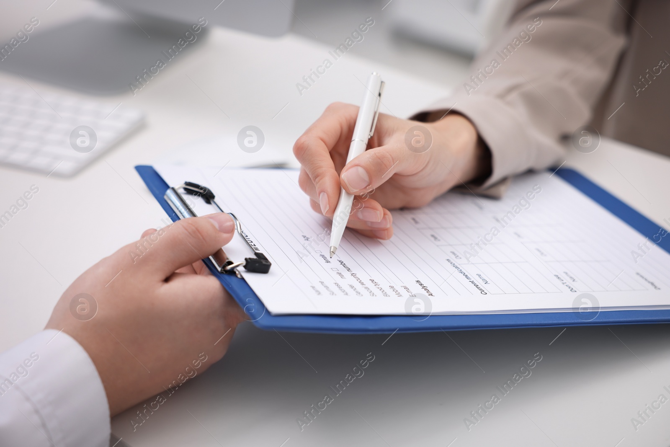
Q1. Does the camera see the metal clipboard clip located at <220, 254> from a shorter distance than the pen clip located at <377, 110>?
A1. Yes

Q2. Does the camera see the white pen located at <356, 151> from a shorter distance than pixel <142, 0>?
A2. Yes

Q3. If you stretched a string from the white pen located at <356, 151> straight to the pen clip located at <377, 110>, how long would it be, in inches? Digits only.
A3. 1.6

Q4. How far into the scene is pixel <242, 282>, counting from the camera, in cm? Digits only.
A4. 33.0

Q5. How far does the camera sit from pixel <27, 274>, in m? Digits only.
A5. 0.391

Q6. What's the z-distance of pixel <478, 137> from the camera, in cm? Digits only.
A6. 49.5

